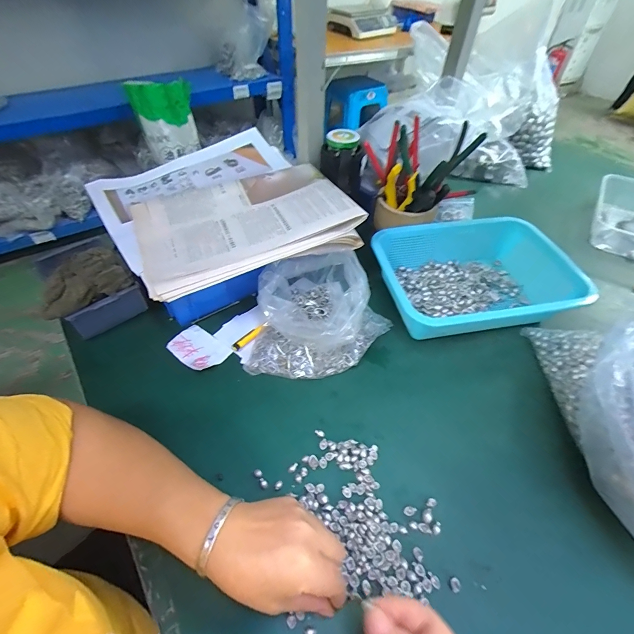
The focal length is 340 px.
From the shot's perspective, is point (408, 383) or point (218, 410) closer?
point (218, 410)

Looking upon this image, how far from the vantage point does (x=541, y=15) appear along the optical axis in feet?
2.122

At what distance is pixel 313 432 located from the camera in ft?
1.242

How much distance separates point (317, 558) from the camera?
0.816 feet

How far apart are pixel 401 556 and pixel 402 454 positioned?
0.098 meters

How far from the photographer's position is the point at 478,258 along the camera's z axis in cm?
58.4

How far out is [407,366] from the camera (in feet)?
1.469

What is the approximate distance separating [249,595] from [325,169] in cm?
51.7

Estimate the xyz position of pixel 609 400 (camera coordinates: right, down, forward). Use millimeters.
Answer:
(271, 78, 314)

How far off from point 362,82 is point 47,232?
2151 mm

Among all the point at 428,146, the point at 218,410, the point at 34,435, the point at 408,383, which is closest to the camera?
the point at 34,435

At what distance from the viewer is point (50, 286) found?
42.4 centimetres

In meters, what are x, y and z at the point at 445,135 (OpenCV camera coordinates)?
(0.216, -0.303, 0.566)

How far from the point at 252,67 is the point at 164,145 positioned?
0.556 meters

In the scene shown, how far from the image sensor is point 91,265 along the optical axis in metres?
0.439

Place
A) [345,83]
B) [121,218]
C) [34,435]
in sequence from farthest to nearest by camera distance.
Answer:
[345,83]
[121,218]
[34,435]

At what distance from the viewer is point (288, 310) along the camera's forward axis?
401mm

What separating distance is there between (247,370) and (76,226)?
7.189 ft

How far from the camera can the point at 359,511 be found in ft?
1.071

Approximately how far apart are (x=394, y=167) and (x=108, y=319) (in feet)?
1.466

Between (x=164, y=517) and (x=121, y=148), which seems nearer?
(x=164, y=517)

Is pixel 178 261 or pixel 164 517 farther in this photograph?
pixel 178 261

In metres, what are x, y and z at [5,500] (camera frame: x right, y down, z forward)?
(-0.199, 0.117, 0.213)
